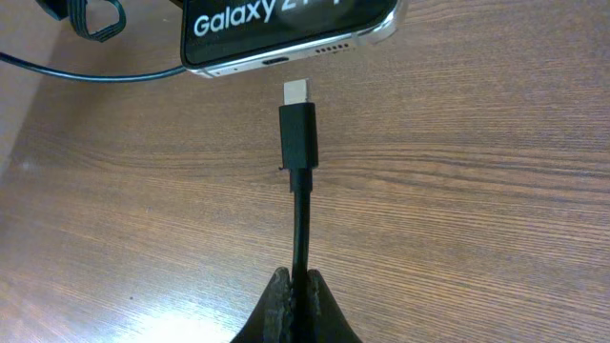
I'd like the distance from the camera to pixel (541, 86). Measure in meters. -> 0.237
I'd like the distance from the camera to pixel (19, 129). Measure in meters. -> 0.652
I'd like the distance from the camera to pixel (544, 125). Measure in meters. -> 0.229
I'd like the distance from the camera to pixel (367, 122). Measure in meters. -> 0.295
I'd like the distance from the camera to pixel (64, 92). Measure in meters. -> 0.618
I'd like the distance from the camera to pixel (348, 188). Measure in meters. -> 0.284
